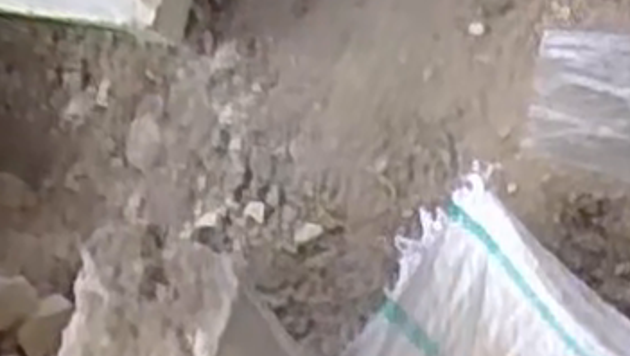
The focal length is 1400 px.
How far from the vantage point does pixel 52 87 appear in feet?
2.581

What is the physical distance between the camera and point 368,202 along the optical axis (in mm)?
741

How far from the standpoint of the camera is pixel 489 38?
2.586ft

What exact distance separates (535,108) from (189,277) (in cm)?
23.2

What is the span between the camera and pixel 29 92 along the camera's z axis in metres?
0.785

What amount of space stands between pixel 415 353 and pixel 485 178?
0.090 m

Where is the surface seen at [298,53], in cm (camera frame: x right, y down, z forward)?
(-0.9, -6.9, 79.1)

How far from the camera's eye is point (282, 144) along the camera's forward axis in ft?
2.493

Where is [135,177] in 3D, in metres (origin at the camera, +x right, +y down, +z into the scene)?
(-0.096, 0.000, 0.759)

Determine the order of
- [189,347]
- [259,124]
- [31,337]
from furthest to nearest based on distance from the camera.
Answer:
1. [259,124]
2. [31,337]
3. [189,347]

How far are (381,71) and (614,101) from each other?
13.1 centimetres

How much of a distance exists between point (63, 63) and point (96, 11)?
0.078 metres

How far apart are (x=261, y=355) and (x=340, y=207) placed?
13.5cm

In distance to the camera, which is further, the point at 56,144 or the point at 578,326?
the point at 56,144

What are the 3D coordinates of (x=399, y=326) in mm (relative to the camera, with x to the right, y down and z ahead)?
(41, 71, 671)

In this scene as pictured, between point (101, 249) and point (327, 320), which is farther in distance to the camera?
point (327, 320)

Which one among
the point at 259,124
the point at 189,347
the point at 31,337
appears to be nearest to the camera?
the point at 189,347

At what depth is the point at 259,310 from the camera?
62.1 cm

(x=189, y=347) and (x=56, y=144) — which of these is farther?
(x=56, y=144)

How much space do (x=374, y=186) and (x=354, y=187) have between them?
1.1 cm

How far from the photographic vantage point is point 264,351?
627 millimetres

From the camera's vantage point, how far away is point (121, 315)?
0.604 m

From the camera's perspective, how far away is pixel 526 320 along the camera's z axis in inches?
26.48
